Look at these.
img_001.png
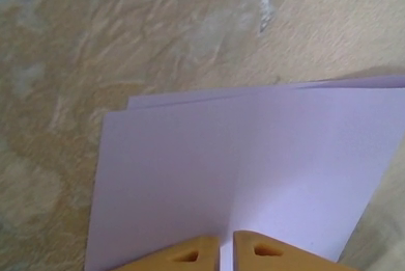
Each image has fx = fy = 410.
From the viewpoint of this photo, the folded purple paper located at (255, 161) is 86 mm away.
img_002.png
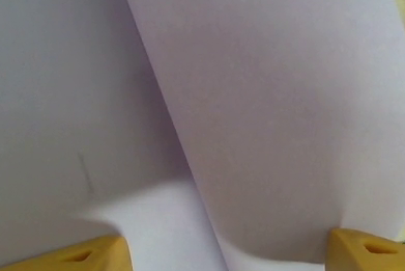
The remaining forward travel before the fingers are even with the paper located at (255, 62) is 13 mm.
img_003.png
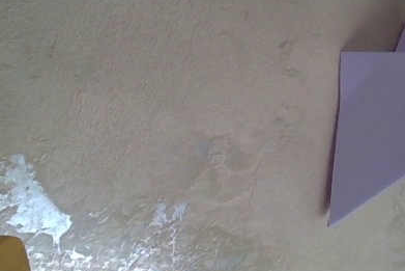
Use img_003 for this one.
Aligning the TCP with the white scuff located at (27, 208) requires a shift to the left.
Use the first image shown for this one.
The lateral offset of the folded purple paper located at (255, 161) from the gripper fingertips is 7 mm right.
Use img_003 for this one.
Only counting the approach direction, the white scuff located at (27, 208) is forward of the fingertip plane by 39 mm.
